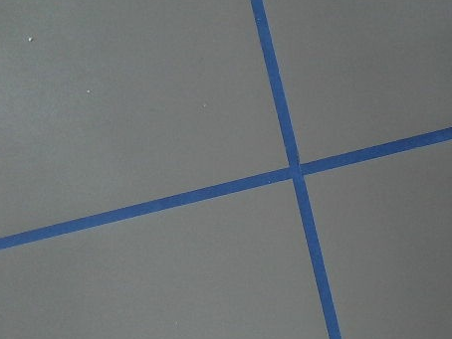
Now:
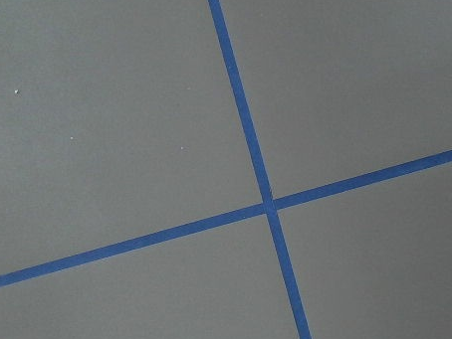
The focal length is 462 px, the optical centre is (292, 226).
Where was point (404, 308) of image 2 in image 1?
[435, 284]
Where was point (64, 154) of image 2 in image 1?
[79, 108]
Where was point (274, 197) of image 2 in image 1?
[301, 161]
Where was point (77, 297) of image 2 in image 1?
[91, 260]
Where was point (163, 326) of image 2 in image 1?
[181, 293]
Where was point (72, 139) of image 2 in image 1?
[88, 93]
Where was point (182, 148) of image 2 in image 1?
[205, 106]
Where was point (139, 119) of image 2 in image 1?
[160, 73]
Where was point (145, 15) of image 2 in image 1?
out of view
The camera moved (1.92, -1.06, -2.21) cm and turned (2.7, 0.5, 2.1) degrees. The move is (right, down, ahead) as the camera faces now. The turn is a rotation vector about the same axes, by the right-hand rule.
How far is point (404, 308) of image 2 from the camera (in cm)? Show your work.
Match in image 1: (435, 284)
Lens distortion: small
Corrected for the turn = (435, 284) rotated by (-2.7, -0.5, -2.1) degrees = (434, 301)
Disparity in x = 434 − 404 = 30 px
Pixels from centre = 434 − 292 = 142 px
Depth = (focal length × move right − pixels from centre × move ahead) ÷ disparity = (462 × 1.92 − 142 × (-2.21)) ÷ 30 = (887.04 − (-313.82)) ÷ 30 = 1200.86 ÷ 30 = 40.0 cm
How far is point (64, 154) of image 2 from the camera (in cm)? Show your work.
Match in image 1: (79, 108)
Lens distortion: small
Corrected for the turn = (79, 108) rotated by (-2.7, -0.5, -2.1) degrees = (73, 138)
Disparity in y = 138 − 154 = -16 px
Pixels from centre = 138 − 226 = -88 px
Depth = (focal length × move down − pixels from centre × move ahead) ÷ disparity = (462 × (-1.06) − (-88) × (-2.21)) ÷ (-16) = (-489.72 − 194.48) ÷ (-16) = -684.2 ÷ (-16) = 42.8 cm
